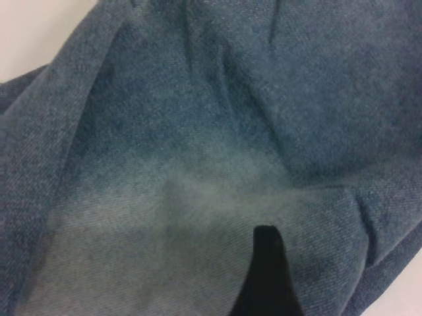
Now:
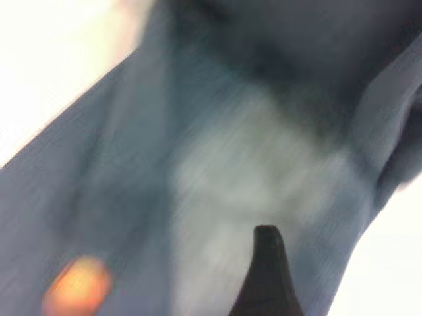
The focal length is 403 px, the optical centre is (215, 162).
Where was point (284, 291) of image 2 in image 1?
on the gripper
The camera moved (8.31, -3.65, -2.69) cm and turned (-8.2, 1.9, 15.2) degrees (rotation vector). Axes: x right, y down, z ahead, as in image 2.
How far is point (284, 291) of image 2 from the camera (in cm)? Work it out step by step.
Same point in image 1: it moves with the camera, so can't triangulate
Depth by eye ≈ 9.0 cm
